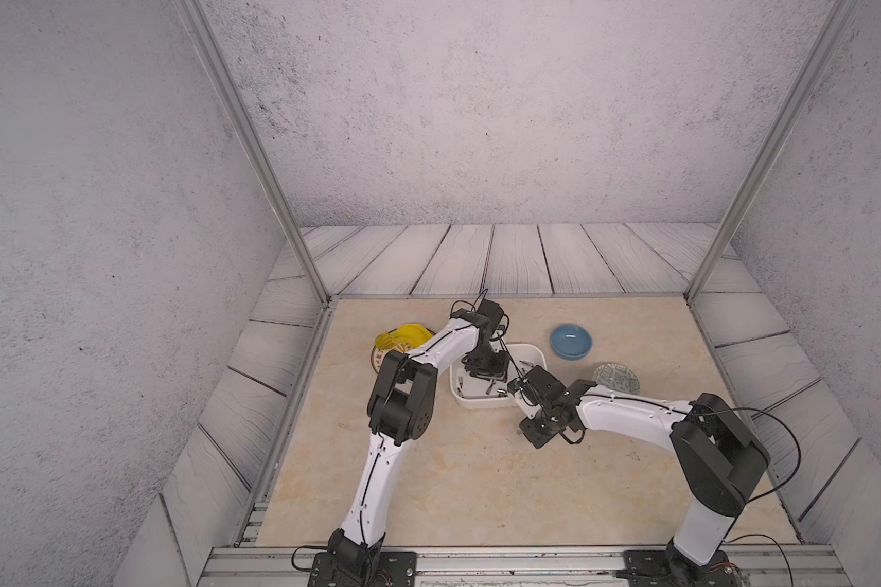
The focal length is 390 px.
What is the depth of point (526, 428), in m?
0.813
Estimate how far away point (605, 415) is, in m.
0.598
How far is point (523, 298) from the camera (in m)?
1.244
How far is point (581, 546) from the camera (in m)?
0.783
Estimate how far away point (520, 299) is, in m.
1.237
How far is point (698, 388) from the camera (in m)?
1.020
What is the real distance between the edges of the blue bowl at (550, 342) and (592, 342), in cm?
11.5
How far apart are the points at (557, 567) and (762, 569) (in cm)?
40.0
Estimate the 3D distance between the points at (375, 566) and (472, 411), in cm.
39.4
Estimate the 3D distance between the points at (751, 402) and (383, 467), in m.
0.932
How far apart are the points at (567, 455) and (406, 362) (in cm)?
48.0
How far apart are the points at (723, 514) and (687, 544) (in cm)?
18.1
